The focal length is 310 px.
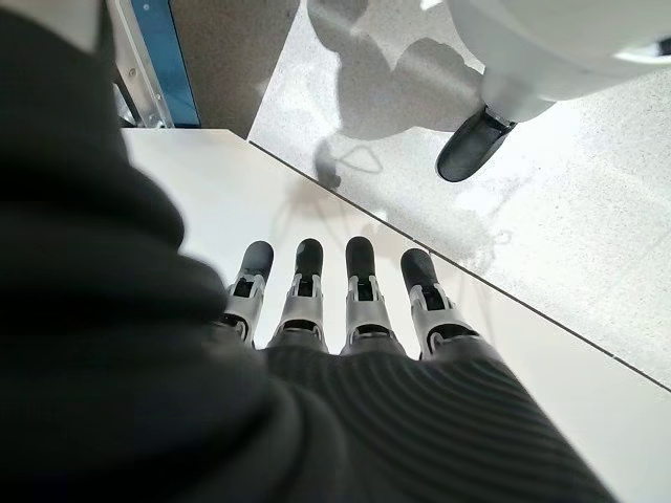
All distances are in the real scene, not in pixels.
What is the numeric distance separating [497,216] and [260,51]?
0.512 metres

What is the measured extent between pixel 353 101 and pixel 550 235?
1.342ft

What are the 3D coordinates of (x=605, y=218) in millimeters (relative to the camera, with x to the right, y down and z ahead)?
(481, -58, 500)

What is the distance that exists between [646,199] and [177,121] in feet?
2.349

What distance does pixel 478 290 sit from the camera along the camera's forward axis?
44.2cm

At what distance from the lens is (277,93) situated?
1.925 ft

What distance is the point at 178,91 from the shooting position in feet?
1.309

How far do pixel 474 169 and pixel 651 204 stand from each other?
27.3 cm

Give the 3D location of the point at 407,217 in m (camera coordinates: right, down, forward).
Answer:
(0.187, -0.069, 0.591)

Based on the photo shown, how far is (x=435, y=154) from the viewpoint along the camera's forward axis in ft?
1.789

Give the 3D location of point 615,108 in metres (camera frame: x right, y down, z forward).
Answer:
(0.457, -0.217, 0.454)

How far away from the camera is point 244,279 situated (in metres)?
0.116

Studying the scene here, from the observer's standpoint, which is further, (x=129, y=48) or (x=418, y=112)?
(x=418, y=112)

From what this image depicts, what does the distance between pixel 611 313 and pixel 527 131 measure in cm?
34.8

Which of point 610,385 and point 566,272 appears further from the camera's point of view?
point 566,272

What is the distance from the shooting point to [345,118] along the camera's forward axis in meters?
0.565

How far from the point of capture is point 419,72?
0.501 m

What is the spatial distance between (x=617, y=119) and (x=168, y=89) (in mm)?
640

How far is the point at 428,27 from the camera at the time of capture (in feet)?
1.572

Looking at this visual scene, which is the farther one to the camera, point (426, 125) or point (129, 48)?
point (426, 125)

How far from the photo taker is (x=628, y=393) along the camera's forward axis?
15.04 inches
